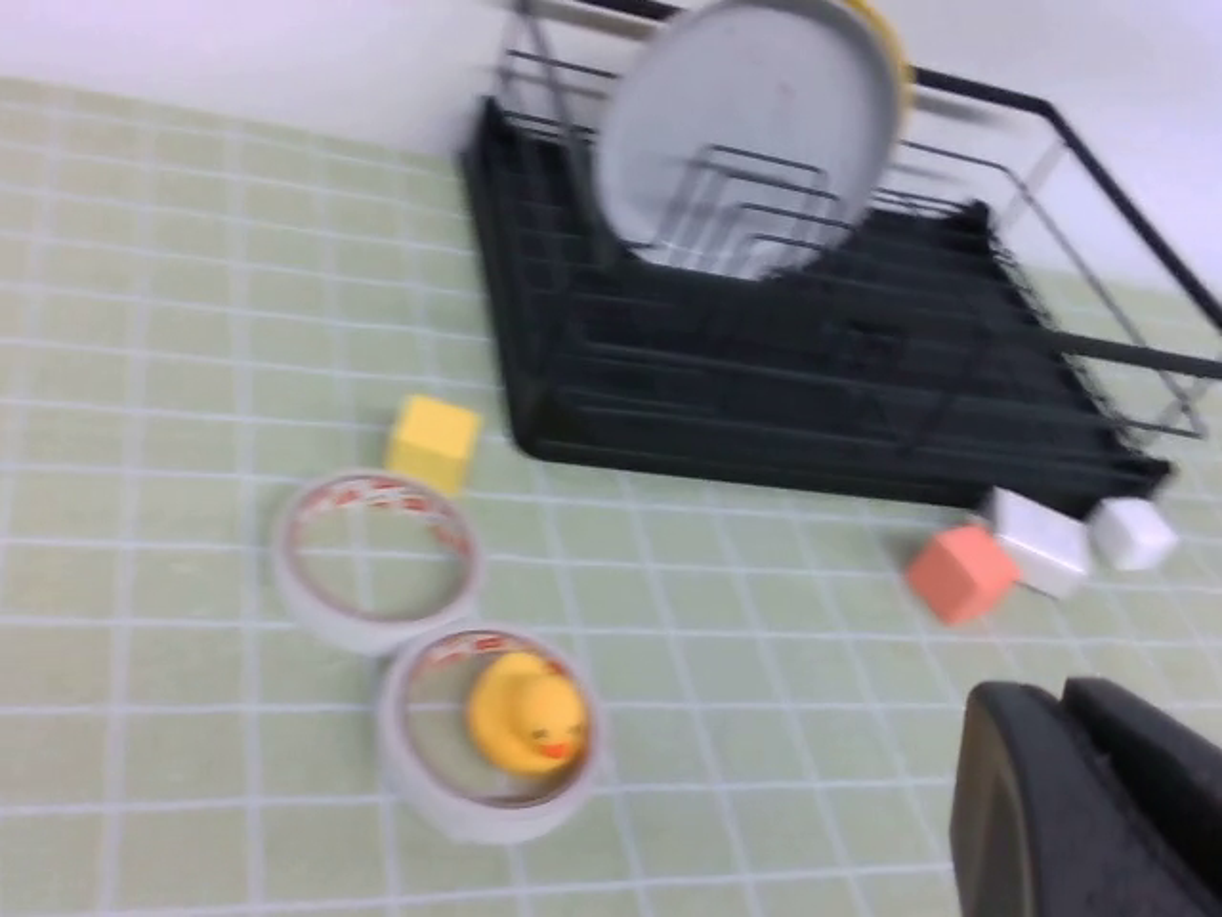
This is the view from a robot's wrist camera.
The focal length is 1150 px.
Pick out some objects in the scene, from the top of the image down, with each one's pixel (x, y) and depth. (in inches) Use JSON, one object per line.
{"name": "white plate", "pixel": [749, 138], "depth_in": 28.1}
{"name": "black dish rack", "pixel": [915, 358], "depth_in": 31.1}
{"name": "yellow block", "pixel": [432, 440], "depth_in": 21.2}
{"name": "white block", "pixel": [1129, 533], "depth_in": 27.3}
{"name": "white block", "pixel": [1051, 551], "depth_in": 25.6}
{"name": "orange block", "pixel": [963, 572], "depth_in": 23.8}
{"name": "yellow rubber duck", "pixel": [526, 715], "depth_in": 17.8}

